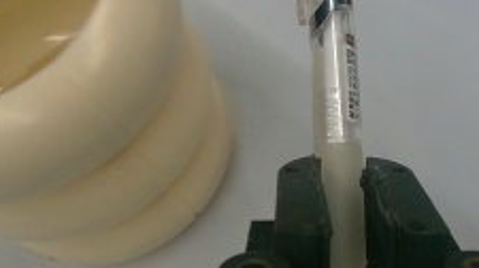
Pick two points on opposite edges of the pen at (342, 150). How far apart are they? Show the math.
Physical span: about 1.0 cm
Edges: (315, 153), (361, 149)
Apparent span = sqrt((361 - 315)^2 + (153 - 149)^2) = 46 px
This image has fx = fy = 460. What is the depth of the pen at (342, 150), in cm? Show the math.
Distance = focal length * physical span / apparent span = 460 * 1.0 / 46 = 10.0 cm
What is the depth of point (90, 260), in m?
0.167
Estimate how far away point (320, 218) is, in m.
0.081
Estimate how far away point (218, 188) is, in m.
0.198
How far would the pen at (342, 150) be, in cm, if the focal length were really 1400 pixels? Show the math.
Distance = focal length * physical span / apparent span = 1400 * 1.0 / 46 = 30.4 cm
